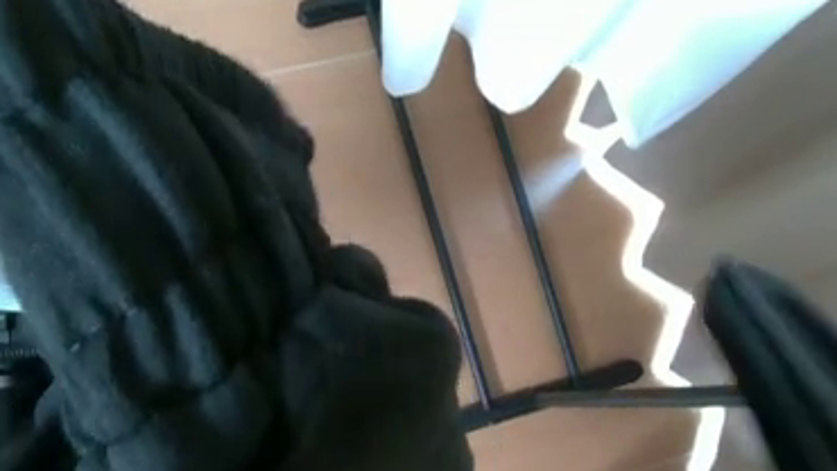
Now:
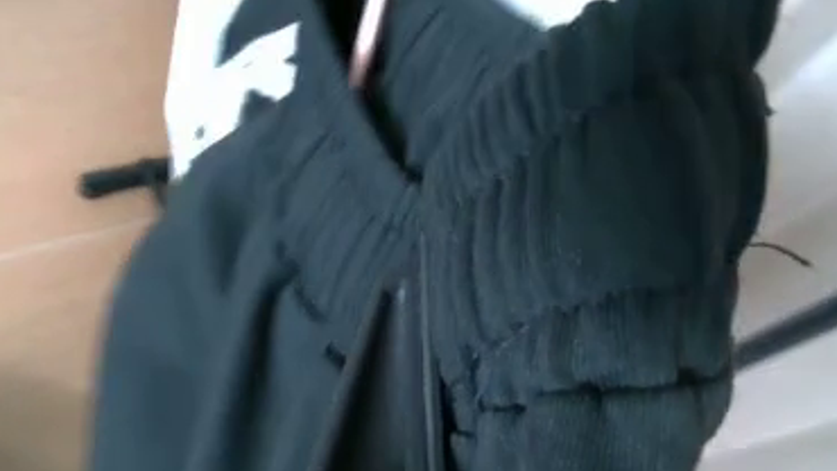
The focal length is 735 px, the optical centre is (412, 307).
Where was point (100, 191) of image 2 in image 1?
[318, 20]
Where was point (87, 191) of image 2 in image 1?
[306, 20]
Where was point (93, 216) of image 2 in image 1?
[311, 46]
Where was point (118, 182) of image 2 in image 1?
[337, 10]
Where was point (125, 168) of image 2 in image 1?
out of view
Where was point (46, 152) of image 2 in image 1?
out of view
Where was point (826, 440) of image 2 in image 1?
out of view
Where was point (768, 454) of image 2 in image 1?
out of view
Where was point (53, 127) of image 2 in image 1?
out of view
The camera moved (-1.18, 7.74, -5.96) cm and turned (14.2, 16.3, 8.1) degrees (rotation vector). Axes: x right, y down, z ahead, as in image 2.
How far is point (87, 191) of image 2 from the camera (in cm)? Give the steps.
In image 1: (306, 20)
Lens distortion: small
Corrected for the turn = (306, 20) rotated by (-14.2, -16.3, -8.1) degrees = (62, 232)
Parallax in y = 232 - 191 = 41 px
Pixels from centre = 232 - 307 = -75 px
Depth = (focal length × move down - pixels from centre × move ahead) / parallax = (735 × 7.74 - (-75) × (-5.96)) / 41 = (5688.9 - 447) / 41 = 5241.9 / 41 = 127.9 cm
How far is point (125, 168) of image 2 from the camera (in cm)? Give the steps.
In image 1: out of view, so can't triangulate
Depth by eye ≈ 131.0 cm
